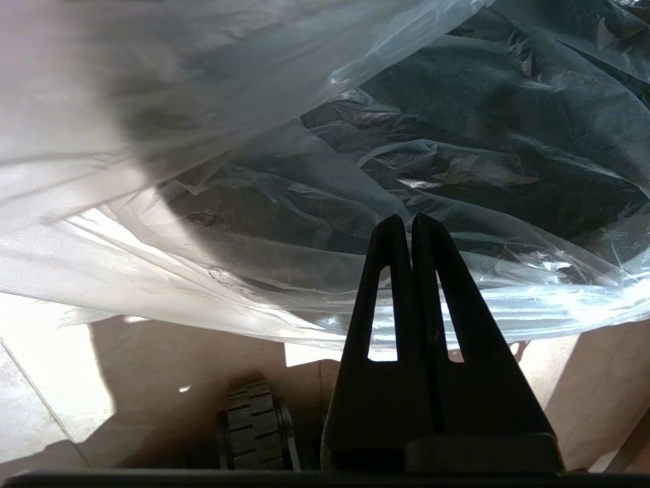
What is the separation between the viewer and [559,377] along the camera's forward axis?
31.63 inches

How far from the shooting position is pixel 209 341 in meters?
0.52

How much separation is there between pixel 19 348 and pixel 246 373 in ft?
0.77

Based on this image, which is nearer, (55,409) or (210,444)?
(55,409)

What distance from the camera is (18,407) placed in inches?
19.72

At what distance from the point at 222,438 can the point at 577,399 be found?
0.74m

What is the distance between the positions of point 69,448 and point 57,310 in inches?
8.50

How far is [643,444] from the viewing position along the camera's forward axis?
96.9 cm

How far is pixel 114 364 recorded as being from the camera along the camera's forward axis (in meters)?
0.50

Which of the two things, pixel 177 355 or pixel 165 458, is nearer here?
pixel 177 355

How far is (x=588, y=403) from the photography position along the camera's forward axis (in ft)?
2.89

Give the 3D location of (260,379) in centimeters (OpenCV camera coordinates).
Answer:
(-8.5, 17.4, 57.8)

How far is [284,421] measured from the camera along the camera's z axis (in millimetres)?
509

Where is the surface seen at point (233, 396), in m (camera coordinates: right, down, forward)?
(-0.110, 0.179, 0.529)

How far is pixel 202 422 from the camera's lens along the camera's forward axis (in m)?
0.60

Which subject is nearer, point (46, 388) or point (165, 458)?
point (46, 388)

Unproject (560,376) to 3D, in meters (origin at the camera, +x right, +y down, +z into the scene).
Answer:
(0.450, 0.254, 0.805)

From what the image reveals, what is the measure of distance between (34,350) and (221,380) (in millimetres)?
197

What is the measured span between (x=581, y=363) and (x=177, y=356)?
720 mm

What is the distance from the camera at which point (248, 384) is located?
566mm

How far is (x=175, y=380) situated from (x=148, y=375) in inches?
1.22
